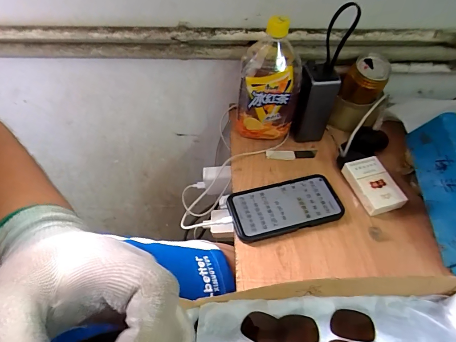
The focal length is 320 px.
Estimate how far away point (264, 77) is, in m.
0.476
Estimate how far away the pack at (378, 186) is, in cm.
49.3
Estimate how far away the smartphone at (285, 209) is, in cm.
47.7
